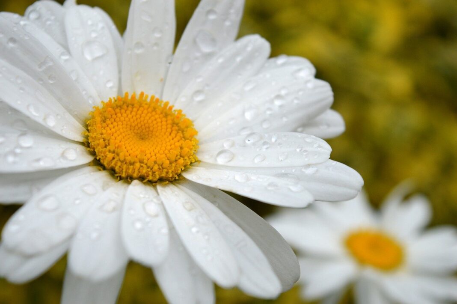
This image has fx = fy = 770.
the white daisy petal at (269, 107) observed depth: 13.4 centimeters
the yellow disc floret at (142, 138) → the white daisy petal at (269, 107) length: 2.3 centimeters
measured depth of the yellow disc floret at (142, 138): 13.2 centimeters
